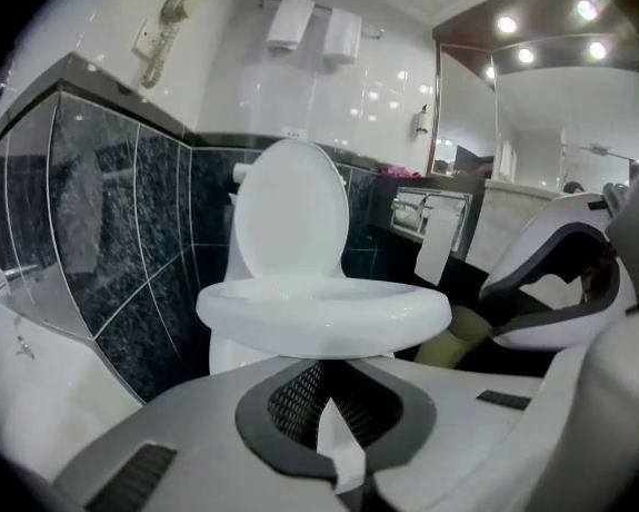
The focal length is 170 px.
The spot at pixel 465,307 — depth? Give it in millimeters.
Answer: Roughly 603 millimeters.
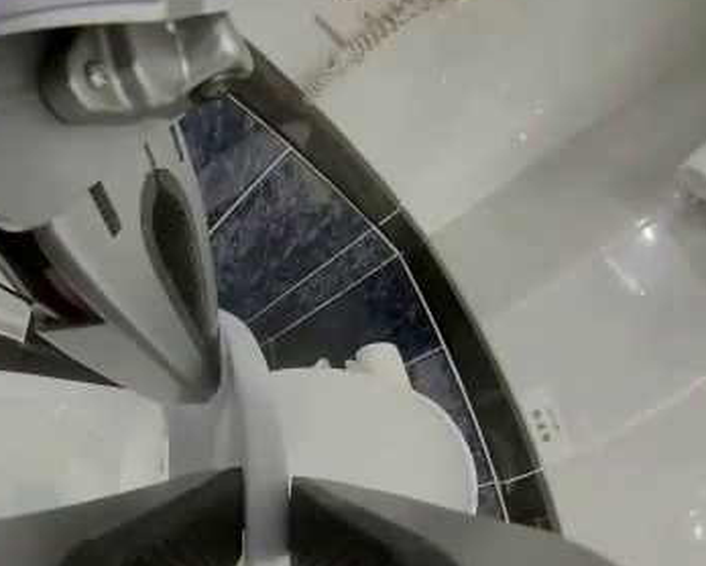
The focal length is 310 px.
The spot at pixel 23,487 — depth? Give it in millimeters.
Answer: Roughly 260 millimeters.
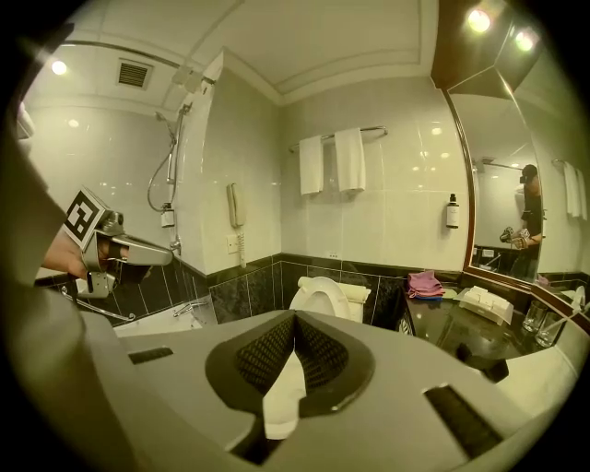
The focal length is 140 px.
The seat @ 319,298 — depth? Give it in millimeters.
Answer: Roughly 701 millimeters.
